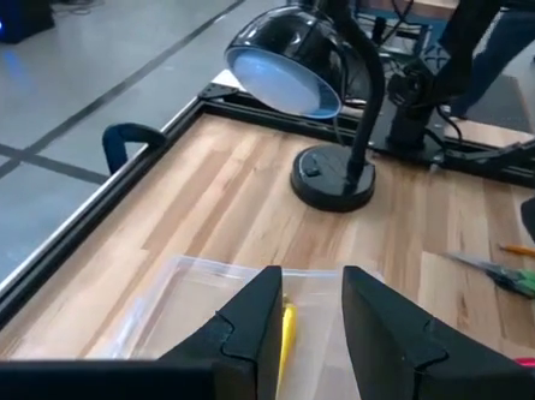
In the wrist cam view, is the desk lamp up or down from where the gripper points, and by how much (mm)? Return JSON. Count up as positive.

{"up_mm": 77}

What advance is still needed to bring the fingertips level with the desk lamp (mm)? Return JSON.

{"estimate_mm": 278}

